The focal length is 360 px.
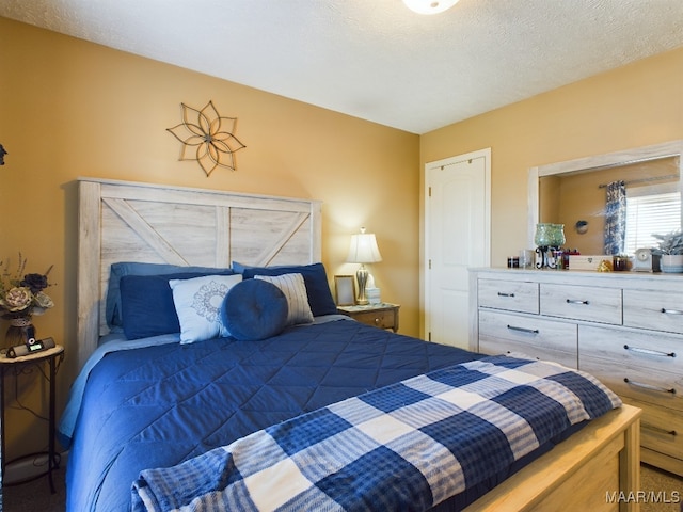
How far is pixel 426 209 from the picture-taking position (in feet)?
12.9

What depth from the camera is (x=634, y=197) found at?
250 cm

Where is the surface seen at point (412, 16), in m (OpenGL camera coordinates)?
(0.39, 1.32, -1.97)

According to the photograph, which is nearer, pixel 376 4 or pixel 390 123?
pixel 376 4

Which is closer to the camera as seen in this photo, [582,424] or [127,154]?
[582,424]

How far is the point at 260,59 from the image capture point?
2.42m

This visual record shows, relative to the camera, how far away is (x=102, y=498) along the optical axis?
2.56 feet

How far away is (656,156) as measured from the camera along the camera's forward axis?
2.37m

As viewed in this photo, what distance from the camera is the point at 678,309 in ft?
6.21

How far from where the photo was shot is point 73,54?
2.17 meters

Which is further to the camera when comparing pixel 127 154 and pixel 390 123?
pixel 390 123

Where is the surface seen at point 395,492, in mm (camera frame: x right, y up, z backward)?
(108, -475, -720)

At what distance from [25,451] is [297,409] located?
6.49ft

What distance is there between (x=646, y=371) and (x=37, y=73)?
3854 millimetres

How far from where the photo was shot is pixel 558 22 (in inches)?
80.0

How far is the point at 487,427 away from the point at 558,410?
328 millimetres

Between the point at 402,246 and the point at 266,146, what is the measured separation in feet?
5.81

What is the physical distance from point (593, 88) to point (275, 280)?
272 cm

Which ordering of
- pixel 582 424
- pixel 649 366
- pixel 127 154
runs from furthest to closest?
pixel 127 154
pixel 649 366
pixel 582 424

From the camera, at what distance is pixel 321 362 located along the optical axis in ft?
5.11

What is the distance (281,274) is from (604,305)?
2.05 meters

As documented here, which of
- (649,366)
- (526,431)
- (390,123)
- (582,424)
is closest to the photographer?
(526,431)

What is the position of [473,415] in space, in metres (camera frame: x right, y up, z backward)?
(0.37, -0.45, -1.00)
